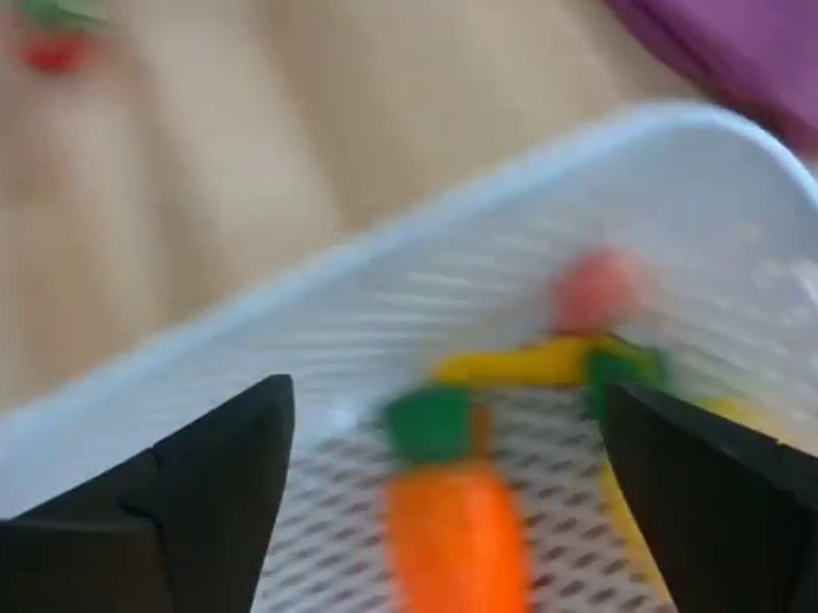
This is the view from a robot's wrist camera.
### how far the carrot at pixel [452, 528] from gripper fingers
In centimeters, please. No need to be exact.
7

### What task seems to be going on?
The gripper seems to be moving toy vegetables into or out of a white basket.

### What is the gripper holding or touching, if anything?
The gripper is open and doesn't appear to be holding anything.

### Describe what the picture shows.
A blurry view from above shows dark gripper fingers over a white basket with an orange toy carrot and other yellow, green and red items in it, on a wooden surface.

